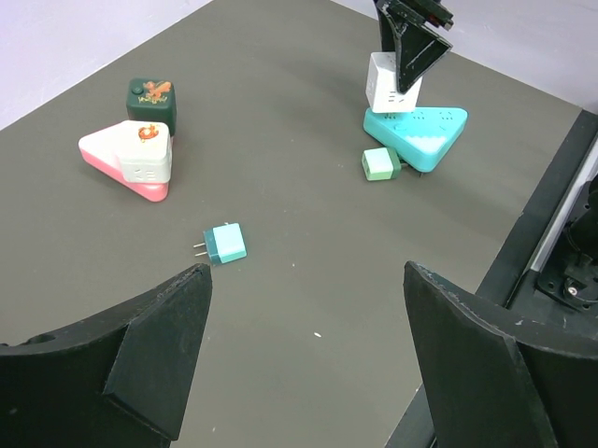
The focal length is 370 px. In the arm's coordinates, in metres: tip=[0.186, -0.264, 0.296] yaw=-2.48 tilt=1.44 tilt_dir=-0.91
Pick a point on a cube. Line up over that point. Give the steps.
Cube: pixel (380, 162)
Where the gripper would land: (309, 384)
Offset right in the image ~ 0.098 m
Offset up in the image ~ 0.279 m
Image right, in the arm's axes = (cos(yaw), sin(yaw)) = (cos(-2.48), sin(-2.48)) = (-0.789, -0.614)
Image up, in the arm's axes = (-sin(yaw), cos(yaw)) = (0.614, -0.789)
Move = offset right * image right + offset up * image up = 0.098 * (-0.789, -0.614) + 0.279 * (0.614, -0.789) = (0.094, -0.280) m
New position = tip + move = (0.186, -0.264) + (0.094, -0.280) = (0.280, -0.544) m
Distance to move = sqrt(0.094**2 + (-0.280)**2) = 0.295 m
Lined up already (within 0.02 m)? 0.295 >= 0.02, so no
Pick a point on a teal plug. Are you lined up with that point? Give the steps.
Teal plug: pixel (222, 243)
Where the gripper would land: (309, 384)
Offset right in the image ~ -0.105 m
Offset up in the image ~ 0.154 m
Image right, in the arm's axes = (cos(yaw), sin(yaw)) = (cos(-2.48), sin(-2.48)) = (-0.789, -0.614)
Image up, in the arm's axes = (-sin(yaw), cos(yaw)) = (0.614, -0.789)
Move = offset right * image right + offset up * image up = -0.105 * (-0.789, -0.614) + 0.154 * (0.614, -0.789) = (0.177, -0.057) m
New position = tip + move = (0.186, -0.264) + (0.177, -0.057) = (0.363, -0.321) m
Distance to move = sqrt(0.177**2 + (-0.057)**2) = 0.186 m
Lined up (within 0.02 m)? 0.186 >= 0.02, so no
